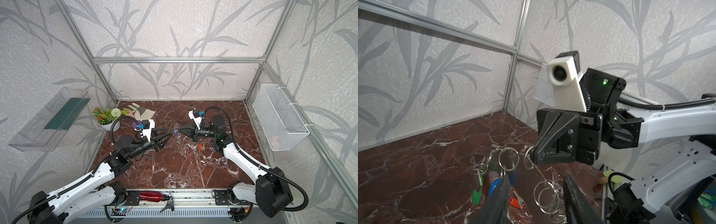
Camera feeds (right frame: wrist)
**Left of the end effector or right of it, where's the red-orange key at pixel (515, 202)? Answer in a sentence.**
To center on the red-orange key at pixel (515, 202), the arm must translate left.

**camera to the red-orange key at pixel (515, 202) distance pls
Measure in m. Answer in a sentence.**
In this image, the depth of the red-orange key at pixel (515, 202) is roughly 0.391 metres.

**Using the camera on my hand, how far up or down is the red-orange key at pixel (515, 202) from where I point, in m? Answer in a sentence.**
Viewed through the wrist-mounted camera, the red-orange key at pixel (515, 202) is displaced vertically from the gripper's boresight by 0.322 metres down.

